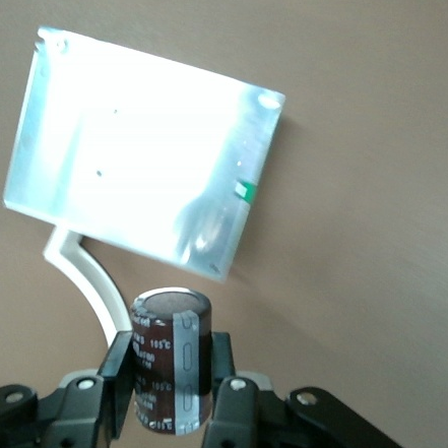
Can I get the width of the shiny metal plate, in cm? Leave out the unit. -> 12.9
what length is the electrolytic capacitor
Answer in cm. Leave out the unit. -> 5.2
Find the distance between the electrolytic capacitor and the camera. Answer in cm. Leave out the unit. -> 13.4
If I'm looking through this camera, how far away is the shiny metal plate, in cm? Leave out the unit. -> 20.1
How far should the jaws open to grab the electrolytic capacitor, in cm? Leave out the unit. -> 2.7
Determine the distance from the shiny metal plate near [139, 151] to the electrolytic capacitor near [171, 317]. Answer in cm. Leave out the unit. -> 9.7
